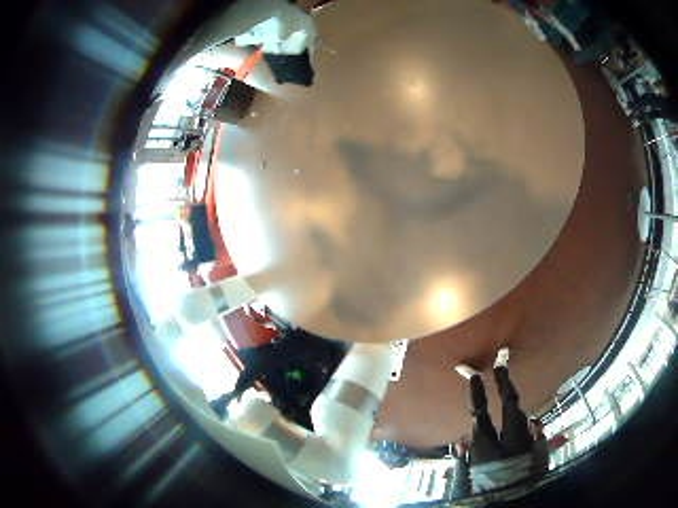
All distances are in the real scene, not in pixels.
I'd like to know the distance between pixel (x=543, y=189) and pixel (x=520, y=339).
1422 mm
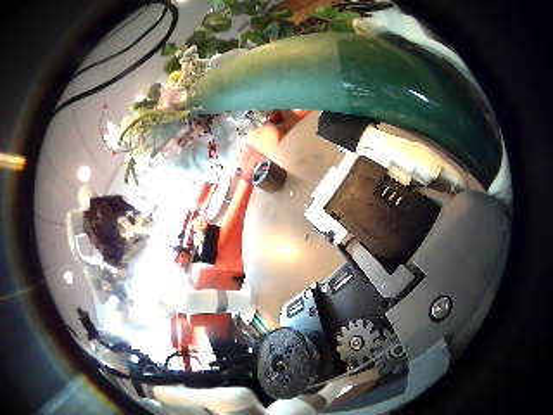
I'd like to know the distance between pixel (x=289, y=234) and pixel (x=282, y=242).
36 mm
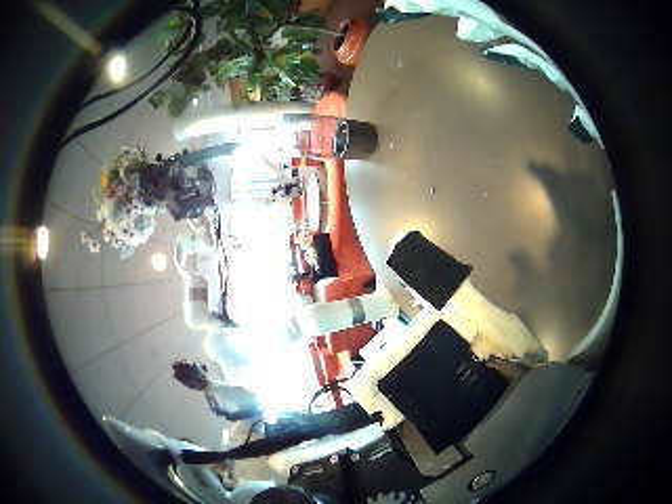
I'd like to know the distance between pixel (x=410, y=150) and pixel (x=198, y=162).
525 mm
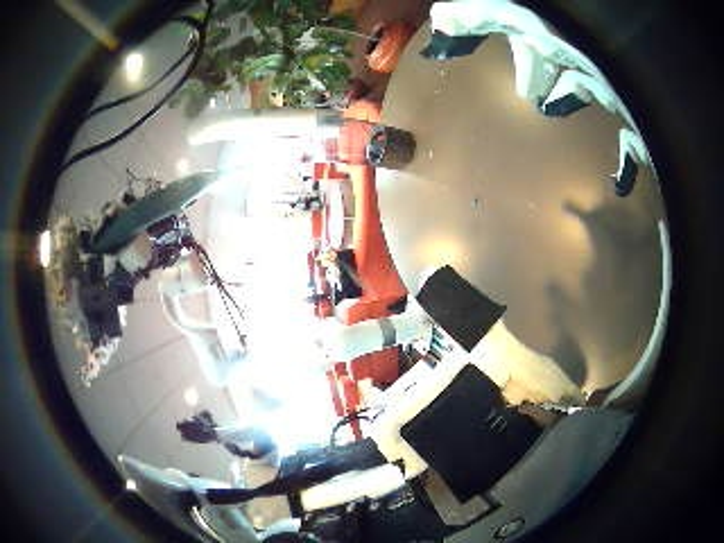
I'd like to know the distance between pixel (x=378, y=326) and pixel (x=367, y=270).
758 mm
